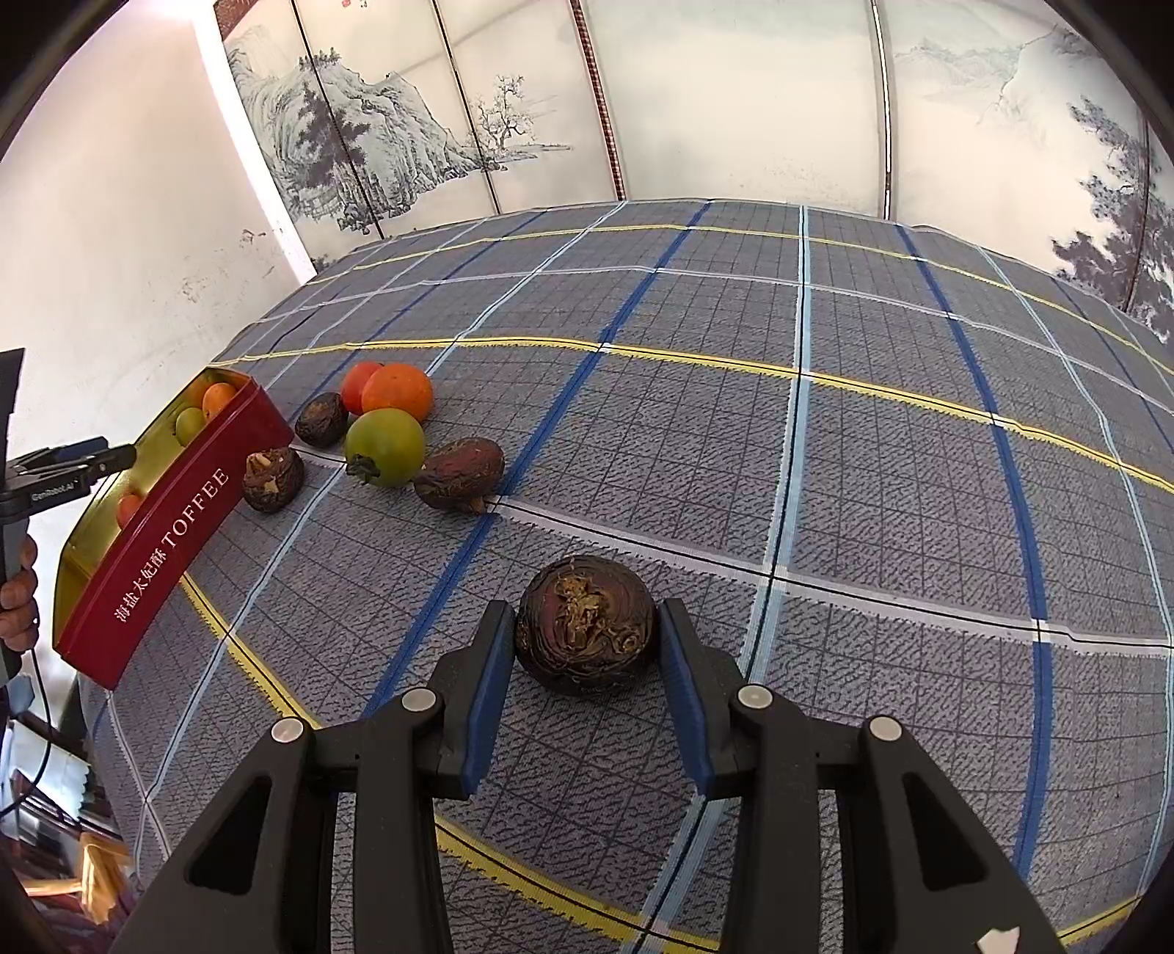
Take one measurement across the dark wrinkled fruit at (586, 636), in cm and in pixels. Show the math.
True size ≈ 3.5 cm
Edge pixels: (586, 555), (586, 692)
Size in pixels = 692 - 555 = 137 px
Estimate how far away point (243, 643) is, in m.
0.152
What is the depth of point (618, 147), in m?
0.643
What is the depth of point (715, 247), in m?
0.307
